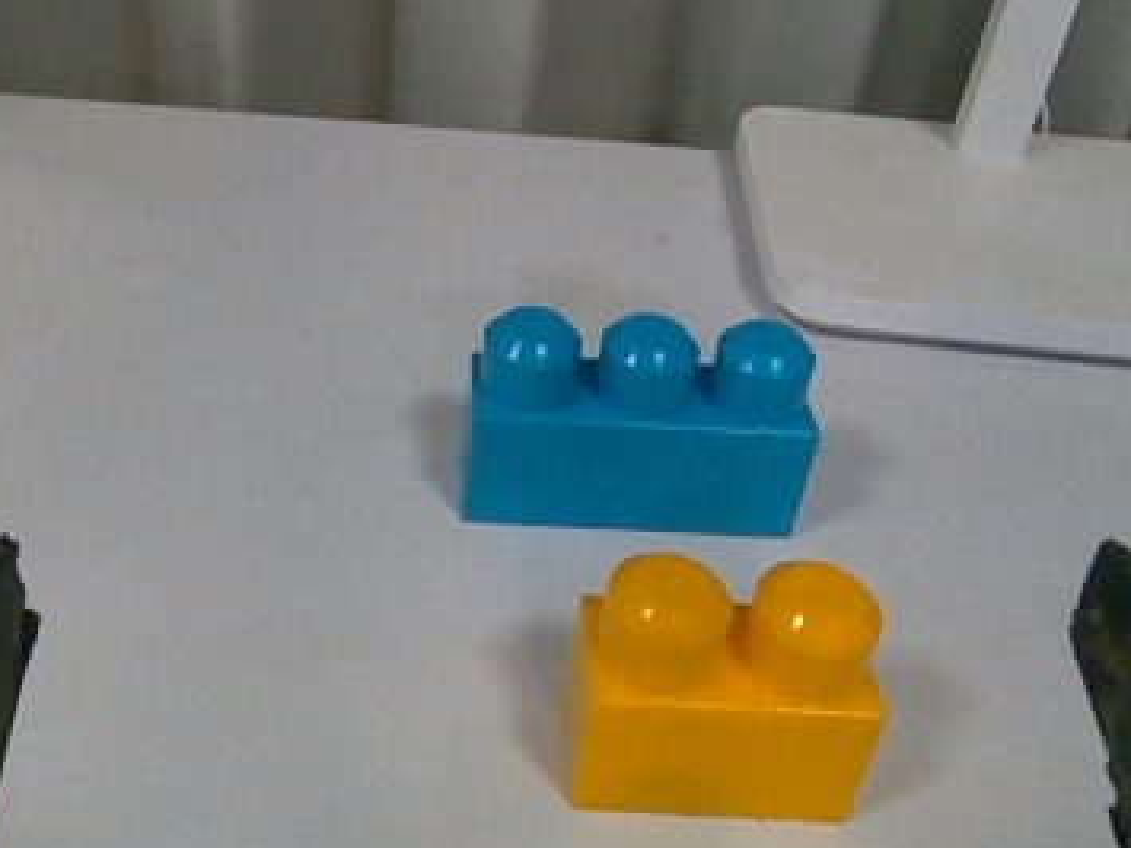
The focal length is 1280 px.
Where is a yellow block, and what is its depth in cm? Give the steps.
Location: (715, 709)
Edge pixels: (572, 677), (880, 696)
Apparent span = sqrt((880 - 572)**2 + (696 - 677)**2) = 309 px
Actual span ~ 6.7 cm
Distance = focal length * actual span / apparent span = 1280 * 6.7 / 309 = 27.8 cm
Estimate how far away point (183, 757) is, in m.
0.30
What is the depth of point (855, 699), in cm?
27.6
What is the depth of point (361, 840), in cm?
28.7
